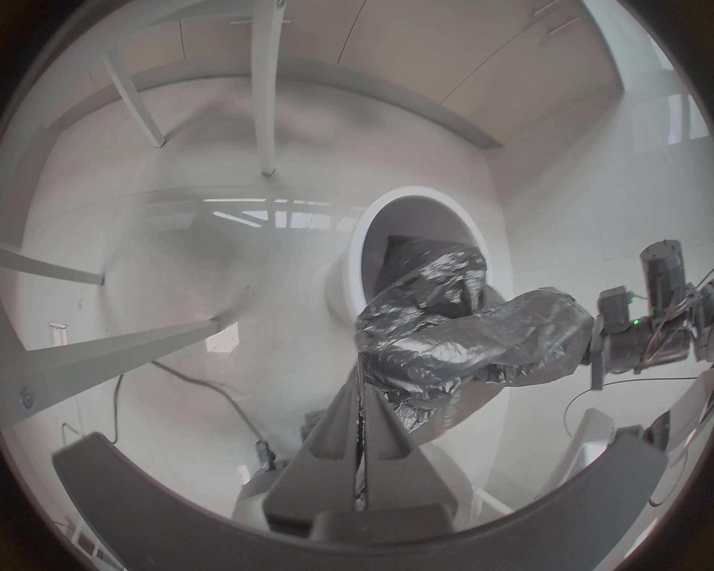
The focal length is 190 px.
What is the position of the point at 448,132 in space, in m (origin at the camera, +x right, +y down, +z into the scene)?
(0.402, -0.675, 0.655)

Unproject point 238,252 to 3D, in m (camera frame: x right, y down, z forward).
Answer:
(-0.245, -0.070, 0.360)

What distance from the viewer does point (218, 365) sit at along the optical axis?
322mm

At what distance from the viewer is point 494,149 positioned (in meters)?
0.688

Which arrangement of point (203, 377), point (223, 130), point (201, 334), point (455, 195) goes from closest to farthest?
point (201, 334) → point (203, 377) → point (223, 130) → point (455, 195)

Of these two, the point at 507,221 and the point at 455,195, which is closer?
the point at 455,195

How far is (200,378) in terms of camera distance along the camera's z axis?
0.997 feet

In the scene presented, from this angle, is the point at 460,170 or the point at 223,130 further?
the point at 460,170

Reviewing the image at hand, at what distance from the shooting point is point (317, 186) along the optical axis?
1.416 feet

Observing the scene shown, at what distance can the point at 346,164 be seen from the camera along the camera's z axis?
0.464 metres

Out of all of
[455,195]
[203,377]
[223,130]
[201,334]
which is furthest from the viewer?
[455,195]

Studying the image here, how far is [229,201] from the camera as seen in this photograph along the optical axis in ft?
1.171

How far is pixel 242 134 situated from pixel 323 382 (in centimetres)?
64.0

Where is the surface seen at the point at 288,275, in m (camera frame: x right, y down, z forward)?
(-0.143, -0.022, 0.393)

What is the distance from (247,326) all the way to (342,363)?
0.714 feet

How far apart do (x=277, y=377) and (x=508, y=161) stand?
1.173m

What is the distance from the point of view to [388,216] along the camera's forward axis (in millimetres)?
264

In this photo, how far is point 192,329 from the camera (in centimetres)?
23.2

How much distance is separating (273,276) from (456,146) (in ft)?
2.884

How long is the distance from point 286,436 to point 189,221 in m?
0.523

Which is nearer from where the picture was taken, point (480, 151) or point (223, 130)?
point (223, 130)

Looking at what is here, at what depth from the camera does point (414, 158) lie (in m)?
0.555

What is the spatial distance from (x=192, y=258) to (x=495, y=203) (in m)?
1.089
